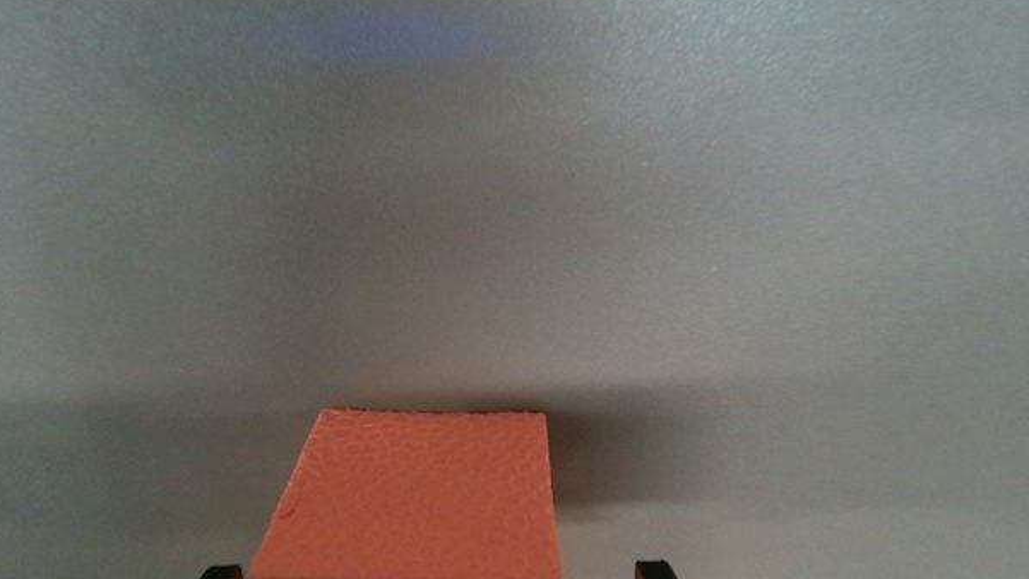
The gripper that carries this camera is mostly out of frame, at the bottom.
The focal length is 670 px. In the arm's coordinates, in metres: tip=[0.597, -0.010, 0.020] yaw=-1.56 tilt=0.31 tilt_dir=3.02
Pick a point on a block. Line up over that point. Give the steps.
Block: at (406, 573)
Going straight down, the gripper lands at: (441, 576)
Gap right in the picture ≈ -0.003 m
Gap up in the picture ≈ 0.032 m
Picture right, in the arm's axes = (cos(yaw), sin(yaw)) = (cos(-1.56), sin(-1.56)) = (0.011, -1.000)
Picture up, in the arm's axes = (-sin(yaw), cos(yaw)) = (1.000, 0.011)
Move = gap right × picture right + gap up × picture up = -0.003 × (0.011, -1.000) + 0.032 × (1.000, 0.011) = (0.032, 0.003) m
New position = tip + move = (0.597, -0.010) + (0.032, 0.003) = (0.629, -0.007) m
Length of the move = √(0.032² + 0.003²) = 0.032 m
Lined up to begin with (within 0.02 m)? 0.032 ≥ 0.02, so no
